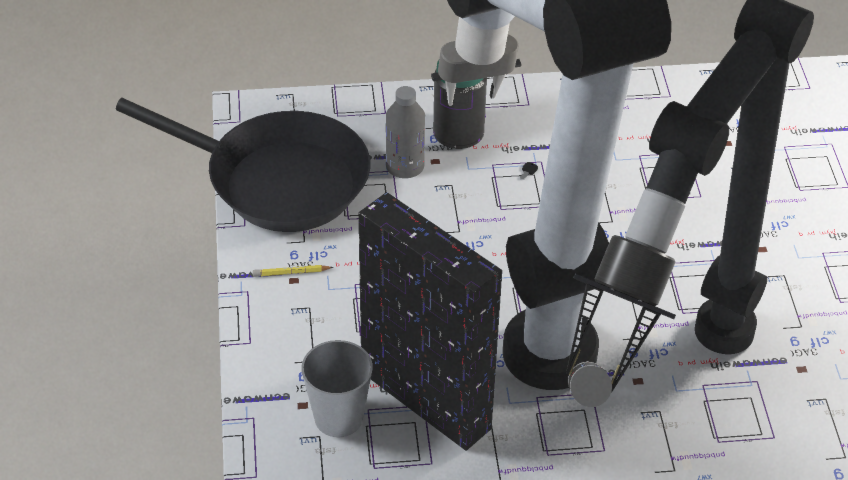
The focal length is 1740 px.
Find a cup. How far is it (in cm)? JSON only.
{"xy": [337, 377], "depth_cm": 230.6}
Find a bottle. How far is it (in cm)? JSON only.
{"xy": [405, 135], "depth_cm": 257.0}
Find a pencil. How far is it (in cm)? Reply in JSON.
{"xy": [290, 270], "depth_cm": 248.6}
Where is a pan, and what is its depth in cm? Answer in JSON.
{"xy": [278, 165], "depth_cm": 264.3}
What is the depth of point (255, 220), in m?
2.524
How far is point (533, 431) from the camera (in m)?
2.303
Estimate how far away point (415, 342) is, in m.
2.218
